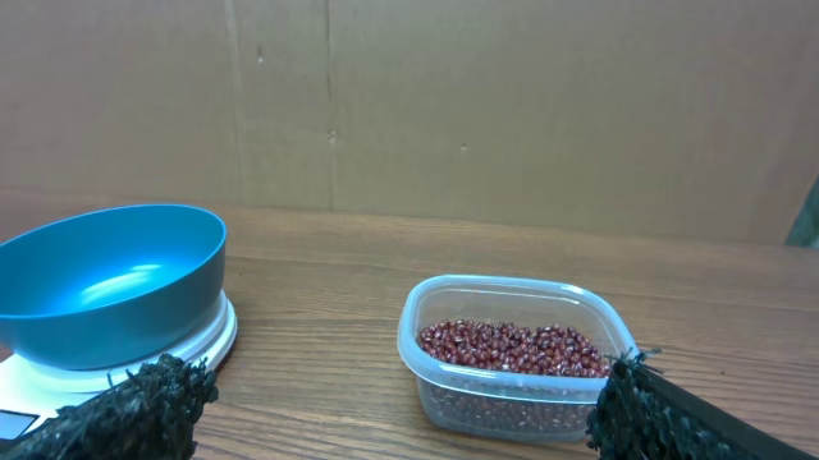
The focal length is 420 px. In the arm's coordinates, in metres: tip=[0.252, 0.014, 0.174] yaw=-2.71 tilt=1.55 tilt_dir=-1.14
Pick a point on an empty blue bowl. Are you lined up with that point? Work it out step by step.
Empty blue bowl: pixel (108, 283)
Where the gripper would land, going straight down: below the image
Gap right in the image ≈ -0.265 m
Gap up in the image ≈ 0.240 m
Image right, in the arm's axes = (cos(yaw), sin(yaw)) = (cos(-2.71), sin(-2.71)) = (-0.908, -0.418)
Image up, in the arm's axes = (-sin(yaw), cos(yaw)) = (0.418, -0.908)
Move = gap right × image right + gap up × image up = -0.265 × (-0.908, -0.418) + 0.240 × (0.418, -0.908) = (0.341, -0.107) m
Target = tip + move = (0.252, 0.014) + (0.341, -0.107) = (0.593, -0.093) m
Distance to move = √(0.341² + (-0.107)²) = 0.357 m
Lined up (within 0.02 m)? 0.357 ≥ 0.02, so no
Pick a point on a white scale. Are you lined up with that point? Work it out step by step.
White scale: pixel (192, 344)
Where the gripper would land, going straight down: below the image
Gap right in the image ≈ -0.157 m
Gap up in the image ≈ 0.169 m
Image right, in the arm's axes = (cos(yaw), sin(yaw)) = (cos(-2.71), sin(-2.71)) = (-0.908, -0.418)
Image up, in the arm's axes = (-sin(yaw), cos(yaw)) = (0.418, -0.908)
Move = gap right × image right + gap up × image up = -0.157 × (-0.908, -0.418) + 0.169 × (0.418, -0.908) = (0.213, -0.088) m
Target = tip + move = (0.252, 0.014) + (0.213, -0.088) = (0.465, -0.074) m
Distance to move = √(0.213² + (-0.088)²) = 0.230 m
Lined up (within 0.02 m)? 0.230 ≥ 0.02, so no
